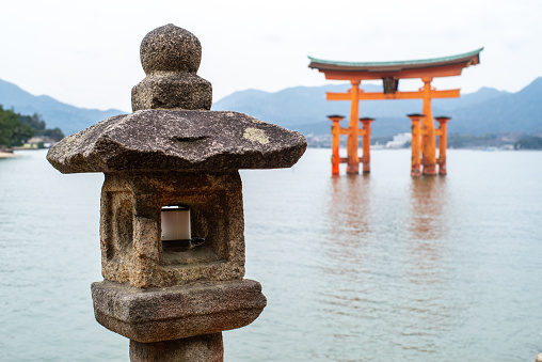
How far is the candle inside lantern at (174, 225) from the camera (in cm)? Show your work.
Opposite edges: (176, 206), (176, 240)
Physical size ≈ 18.0 cm
Apparent size = 240 − 206 = 34 px
Focal length ≈ 610 px
Depth = focal length × physical size ÷ apparent size = 610 × 18.0 ÷ 34 = 322.9 cm
